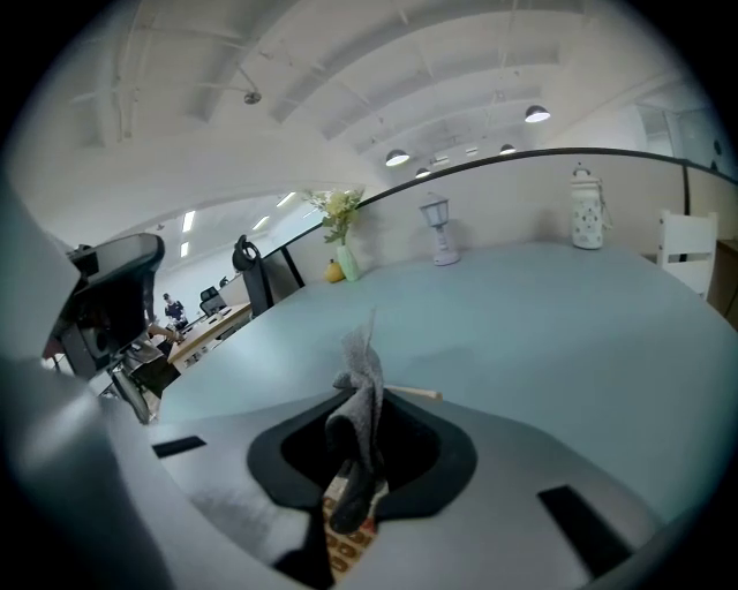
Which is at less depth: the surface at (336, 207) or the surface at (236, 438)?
the surface at (236, 438)
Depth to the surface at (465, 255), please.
about 17.9 in
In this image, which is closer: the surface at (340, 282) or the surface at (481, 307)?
the surface at (481, 307)
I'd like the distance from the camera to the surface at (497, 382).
about 5.0 in
